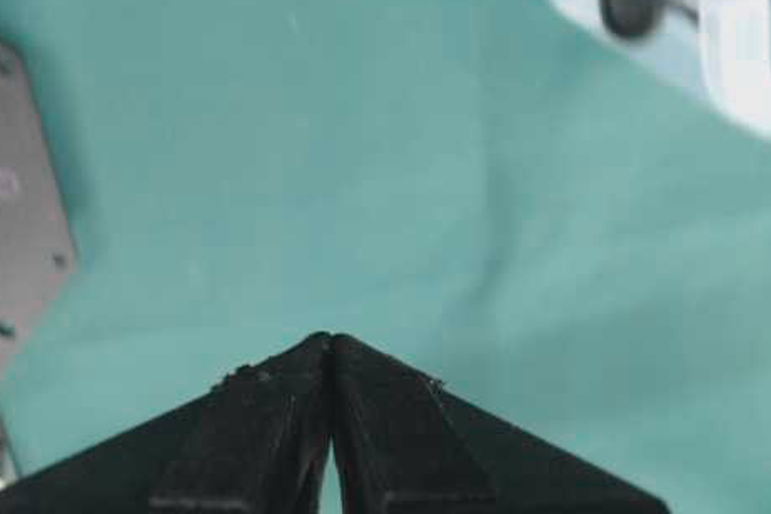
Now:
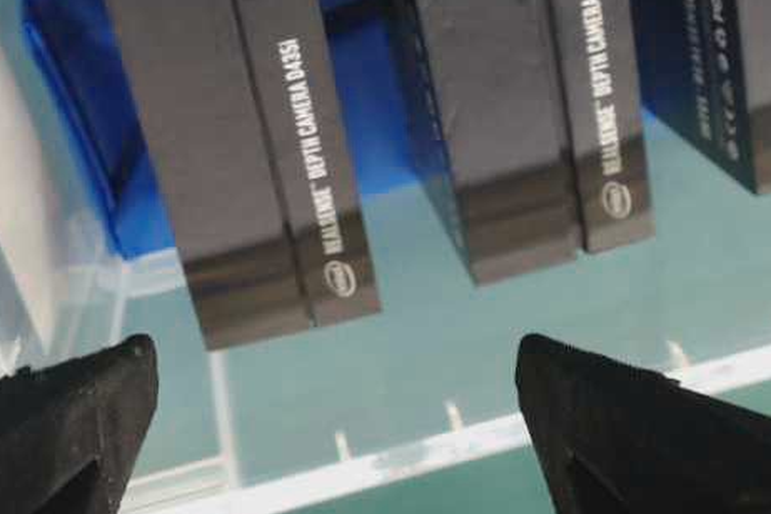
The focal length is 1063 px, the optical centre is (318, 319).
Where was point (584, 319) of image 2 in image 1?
out of view
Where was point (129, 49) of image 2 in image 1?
out of view
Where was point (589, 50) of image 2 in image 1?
out of view
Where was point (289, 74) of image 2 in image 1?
out of view
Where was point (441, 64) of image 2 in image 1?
out of view
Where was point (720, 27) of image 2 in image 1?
out of view
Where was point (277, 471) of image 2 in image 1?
out of view
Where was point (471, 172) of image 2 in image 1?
out of view
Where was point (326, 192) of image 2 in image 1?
out of view
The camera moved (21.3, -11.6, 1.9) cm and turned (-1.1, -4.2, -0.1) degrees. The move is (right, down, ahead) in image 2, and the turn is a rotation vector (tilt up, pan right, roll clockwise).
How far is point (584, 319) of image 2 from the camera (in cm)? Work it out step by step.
Same point in image 1: out of view, so can't triangulate
Depth ≈ 30.8 cm
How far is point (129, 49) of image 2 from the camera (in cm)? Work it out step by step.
Same point in image 1: out of view, so can't triangulate
Depth ≈ 27.2 cm
